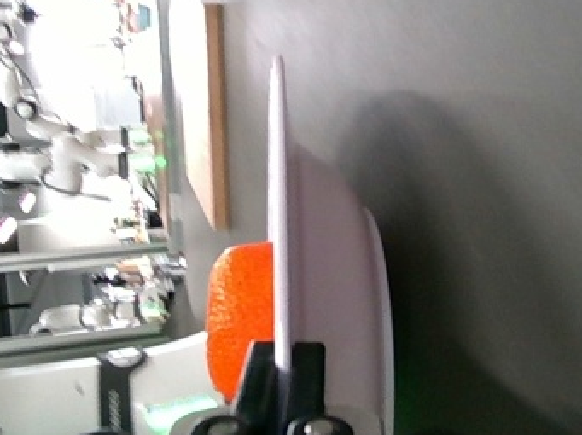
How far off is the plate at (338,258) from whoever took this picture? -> 0.18 meters
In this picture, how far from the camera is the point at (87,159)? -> 2.63 meters
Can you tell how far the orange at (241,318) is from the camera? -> 0.22 meters
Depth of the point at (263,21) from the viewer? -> 0.44 meters
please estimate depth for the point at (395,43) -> 0.23 meters
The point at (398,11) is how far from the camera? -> 0.22 meters
